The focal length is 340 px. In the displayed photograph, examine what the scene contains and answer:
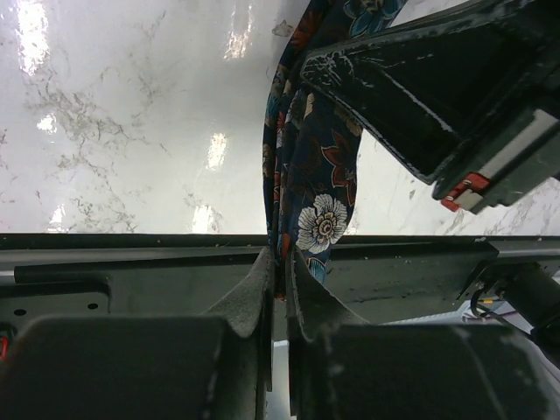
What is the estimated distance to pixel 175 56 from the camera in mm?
165

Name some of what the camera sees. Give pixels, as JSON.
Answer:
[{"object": "tie", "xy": [313, 174]}]

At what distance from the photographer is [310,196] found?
0.466ft

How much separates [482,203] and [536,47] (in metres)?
0.053

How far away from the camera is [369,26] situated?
171 millimetres

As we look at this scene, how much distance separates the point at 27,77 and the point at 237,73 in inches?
3.74

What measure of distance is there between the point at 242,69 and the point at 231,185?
7.4 centimetres

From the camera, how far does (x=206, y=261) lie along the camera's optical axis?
10.23 inches

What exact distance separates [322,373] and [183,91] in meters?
0.173

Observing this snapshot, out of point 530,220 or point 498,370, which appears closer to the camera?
point 498,370

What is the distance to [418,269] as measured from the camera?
378 millimetres

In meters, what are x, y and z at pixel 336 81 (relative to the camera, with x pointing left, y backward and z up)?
(-0.023, -0.153, 0.058)

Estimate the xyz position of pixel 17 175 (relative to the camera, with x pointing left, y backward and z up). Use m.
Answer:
(0.137, -0.174, 0.018)

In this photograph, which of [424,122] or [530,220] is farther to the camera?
[530,220]

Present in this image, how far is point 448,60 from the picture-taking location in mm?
123

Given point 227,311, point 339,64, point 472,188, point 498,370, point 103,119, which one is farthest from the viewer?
point 103,119

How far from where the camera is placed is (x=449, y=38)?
0.118 m

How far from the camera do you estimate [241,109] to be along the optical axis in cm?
19.5
